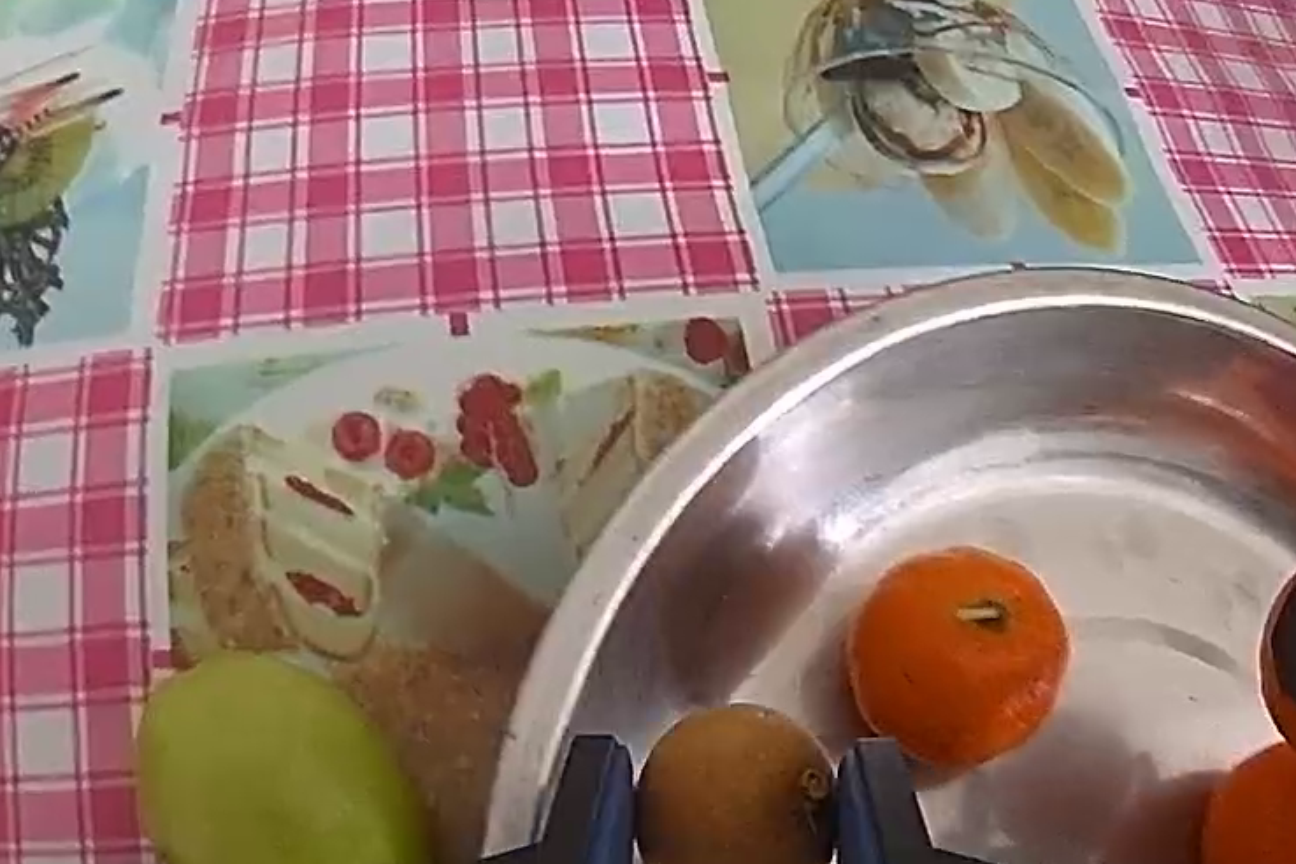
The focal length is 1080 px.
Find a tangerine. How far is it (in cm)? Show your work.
Location: (961, 645)
Edge pixels: (869, 592), (1045, 717)
Size in the image = √((1045 − 869)² + (717 − 592)²) = 216 px
True size ≈ 3.5 cm
Depth = focal length × true size / size in the image = 1080 × 3.5 / 216 = 17.5 cm
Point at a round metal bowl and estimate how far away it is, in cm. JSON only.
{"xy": [1165, 446], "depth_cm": 21.2}
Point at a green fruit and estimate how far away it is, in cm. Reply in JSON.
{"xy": [278, 803], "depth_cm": 13.3}
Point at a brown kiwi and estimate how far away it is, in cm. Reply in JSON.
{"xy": [736, 780], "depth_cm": 12.2}
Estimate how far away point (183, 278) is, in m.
0.197
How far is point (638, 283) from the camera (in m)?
0.214
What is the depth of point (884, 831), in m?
0.102
